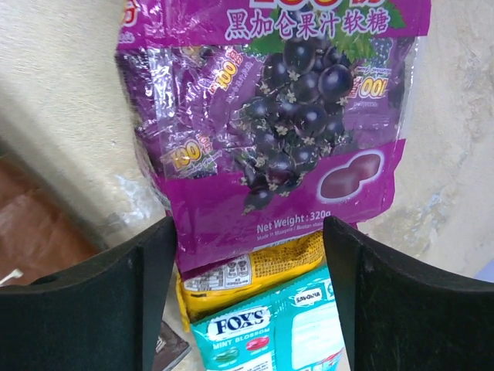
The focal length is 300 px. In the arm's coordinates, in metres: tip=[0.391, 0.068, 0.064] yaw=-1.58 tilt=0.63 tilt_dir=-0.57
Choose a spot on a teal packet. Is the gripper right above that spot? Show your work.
Teal packet: at (285, 328)
Spot straight below the gripper: (249, 221)
Offset right in the image ≈ 0.037 m
Offset up in the image ≈ -0.108 m
Image right, in the arm's axes = (cos(yaw), sin(yaw)) = (cos(-1.58), sin(-1.58)) = (-0.009, -1.000)
Image up, in the arm's axes = (-sin(yaw), cos(yaw)) = (1.000, -0.009)
Move = offset right × image right + offset up × image up = 0.037 × (-0.009, -1.000) + (-0.108) × (1.000, -0.009) = (-0.108, -0.036) m
New position = tip + move = (0.391, 0.068) + (-0.108, -0.036) = (0.283, 0.032) m
Length of the move = √((-0.108)² + (-0.036)²) = 0.114 m
Lined up (within 0.02 m)? 0.114 ≥ 0.02, so no
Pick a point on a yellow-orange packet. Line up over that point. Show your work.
Yellow-orange packet: at (259, 270)
Spot straight below the gripper: (249, 221)
Offset right in the image ≈ 0.015 m
Offset up in the image ≈ -0.050 m
Image right, in the arm's axes = (cos(yaw), sin(yaw)) = (cos(-1.58), sin(-1.58)) = (-0.009, -1.000)
Image up, in the arm's axes = (-sin(yaw), cos(yaw)) = (1.000, -0.009)
Move = offset right × image right + offset up × image up = 0.015 × (-0.009, -1.000) + (-0.050) × (1.000, -0.009) = (-0.050, -0.015) m
New position = tip + move = (0.391, 0.068) + (-0.050, -0.015) = (0.341, 0.053) m
Length of the move = √((-0.050)² + (-0.015)²) = 0.052 m
Already lined up (within 0.02 m)? 0.052 ≥ 0.02, so no
